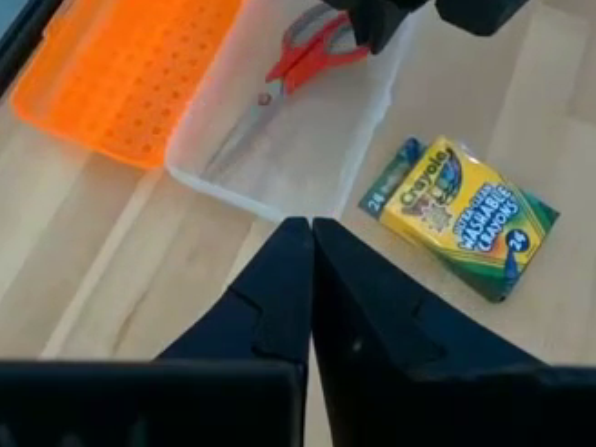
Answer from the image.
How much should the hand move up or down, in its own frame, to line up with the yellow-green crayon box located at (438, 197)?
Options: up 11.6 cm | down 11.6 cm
down 11.6 cm
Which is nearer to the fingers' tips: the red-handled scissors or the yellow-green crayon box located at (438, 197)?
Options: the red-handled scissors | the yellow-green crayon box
the yellow-green crayon box
